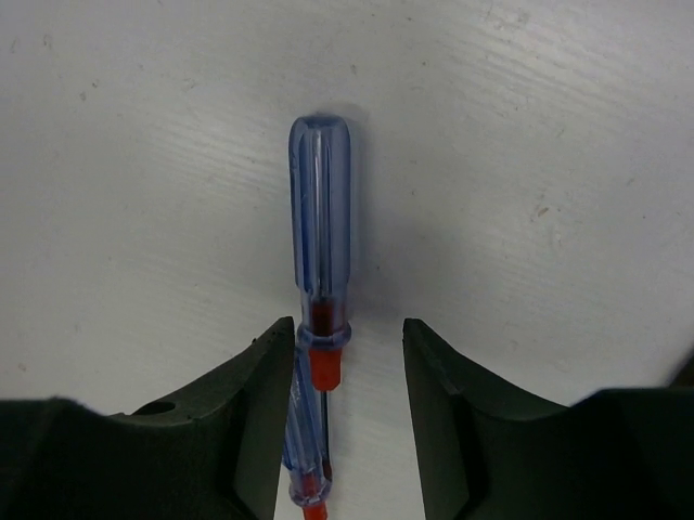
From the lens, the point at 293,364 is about 146 millimetres away.
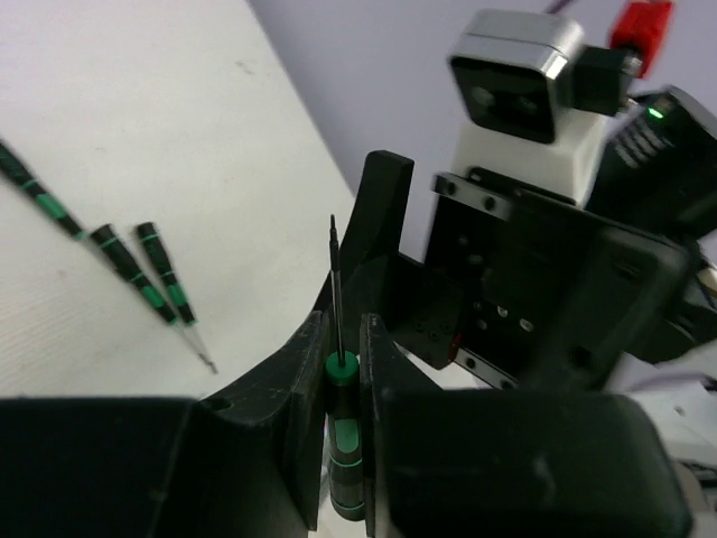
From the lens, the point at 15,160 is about 310 millimetres away.
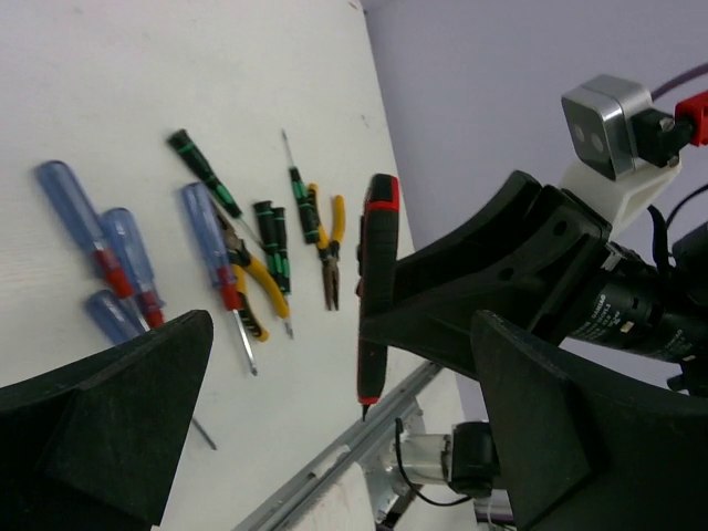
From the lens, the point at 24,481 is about 68 millimetres away.
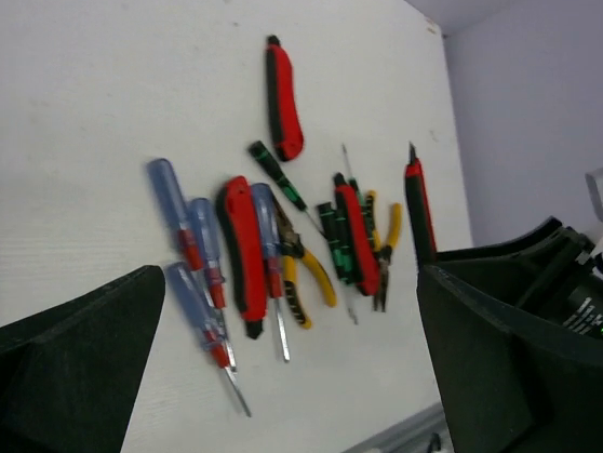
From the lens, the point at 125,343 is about 120 millimetres away.
